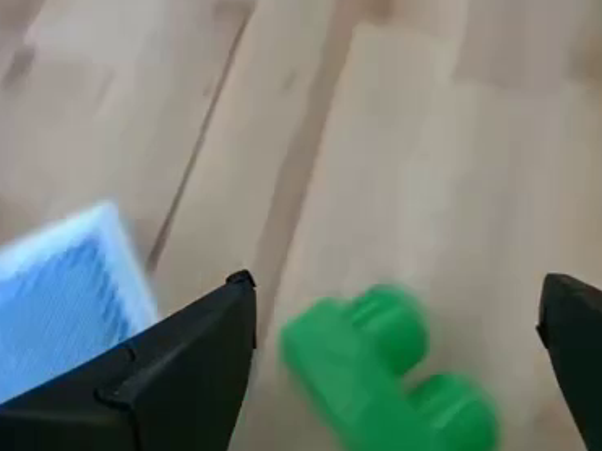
Prompt: I need the actual distance from the green brick located at (385, 385) to the blue card located at (38, 305), not the on-screen one. Answer in centimeters.
Response: 10.8 centimeters

Prompt: Which of the two, point (31, 49) or the green brick located at (385, 385), is further from the camera?
Response: point (31, 49)

Prompt: Checking: how far is the blue card located at (38, 305) from my camera right now? Answer in centimeters.
Response: 16.9 centimeters

Prompt: How far does point (31, 49) sit from point (127, 17)? Answer in centimeters.
Response: 4.1 centimeters

Prompt: the depth at point (234, 107)? Answer in centimeters.
Response: 20.9 centimeters

